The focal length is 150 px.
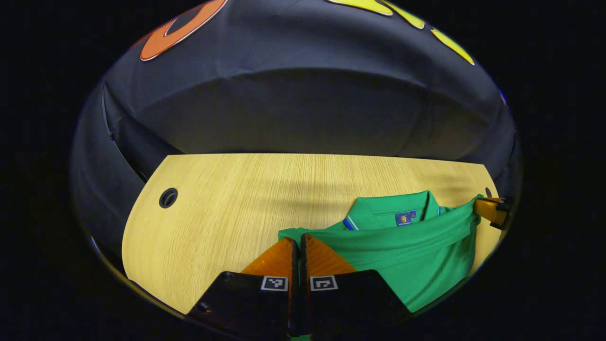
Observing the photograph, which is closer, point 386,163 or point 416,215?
point 416,215

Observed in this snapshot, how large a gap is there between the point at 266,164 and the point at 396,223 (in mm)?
242

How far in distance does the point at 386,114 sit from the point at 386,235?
19.6 centimetres

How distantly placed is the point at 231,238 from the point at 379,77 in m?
0.315

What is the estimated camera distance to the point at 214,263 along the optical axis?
15.1cm

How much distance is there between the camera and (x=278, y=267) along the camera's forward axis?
0.084 meters

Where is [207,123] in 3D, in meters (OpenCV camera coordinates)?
(-0.168, -0.100, 0.218)

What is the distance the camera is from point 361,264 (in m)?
0.147

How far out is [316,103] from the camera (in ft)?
0.607

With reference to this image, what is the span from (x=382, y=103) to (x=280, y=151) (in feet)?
0.655

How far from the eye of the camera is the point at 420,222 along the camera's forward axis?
168mm

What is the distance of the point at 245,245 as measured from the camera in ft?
0.562

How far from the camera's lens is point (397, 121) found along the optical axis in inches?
7.58

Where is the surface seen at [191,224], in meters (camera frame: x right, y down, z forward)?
(-0.179, 0.094, 0.184)

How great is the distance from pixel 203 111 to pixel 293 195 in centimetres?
21.7

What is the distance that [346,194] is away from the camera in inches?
8.55

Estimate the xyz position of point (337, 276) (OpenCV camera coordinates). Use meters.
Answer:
(0.019, 0.064, 0.063)

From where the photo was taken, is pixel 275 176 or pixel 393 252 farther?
pixel 275 176

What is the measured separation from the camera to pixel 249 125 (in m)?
0.223

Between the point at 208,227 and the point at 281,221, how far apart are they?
11.6cm

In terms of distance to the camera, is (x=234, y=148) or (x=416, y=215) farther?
(x=234, y=148)
